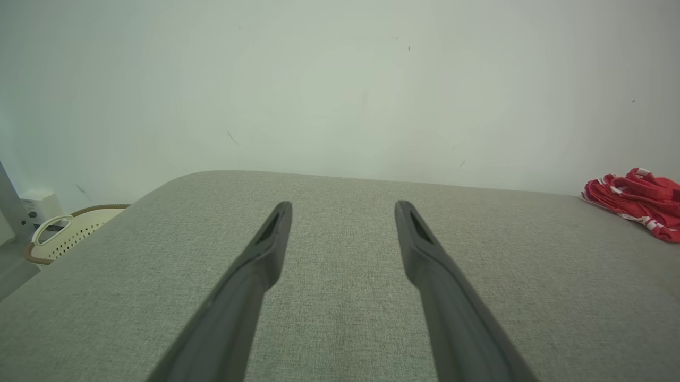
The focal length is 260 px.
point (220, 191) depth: 15.2 in
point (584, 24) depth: 19.4 in
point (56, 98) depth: 22.7 in
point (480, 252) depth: 11.0 in
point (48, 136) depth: 24.1 in
